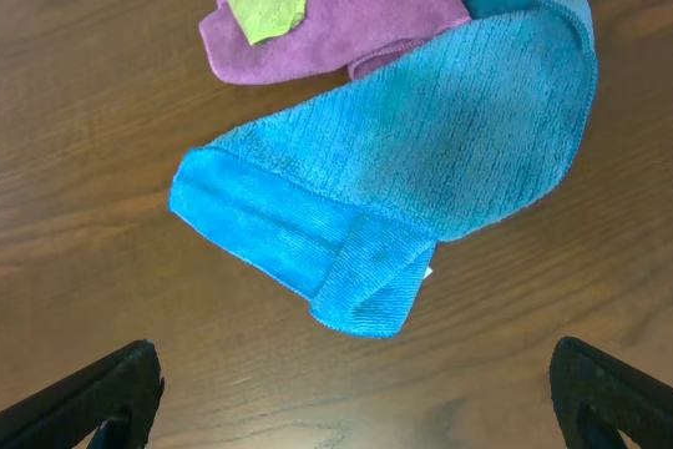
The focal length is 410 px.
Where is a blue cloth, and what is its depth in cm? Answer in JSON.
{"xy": [329, 192], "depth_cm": 27.2}
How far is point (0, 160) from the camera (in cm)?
34.5
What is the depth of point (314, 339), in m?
0.265
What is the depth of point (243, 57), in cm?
29.3
